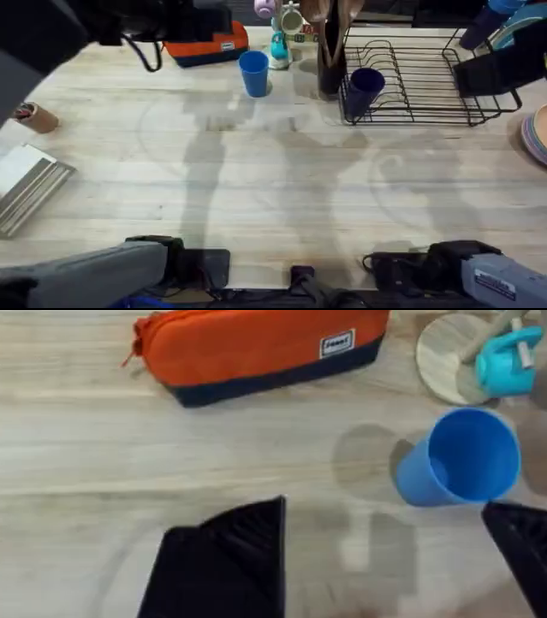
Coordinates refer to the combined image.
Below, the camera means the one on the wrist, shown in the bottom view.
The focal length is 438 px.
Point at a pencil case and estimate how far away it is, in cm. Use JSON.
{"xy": [268, 335], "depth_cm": 36.9}
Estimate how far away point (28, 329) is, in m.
0.436
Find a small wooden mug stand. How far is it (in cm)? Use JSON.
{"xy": [453, 359], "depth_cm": 45.8}
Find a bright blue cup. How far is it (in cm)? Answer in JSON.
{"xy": [458, 458], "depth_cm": 40.8}
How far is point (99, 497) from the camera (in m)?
0.408
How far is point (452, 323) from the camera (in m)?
0.466
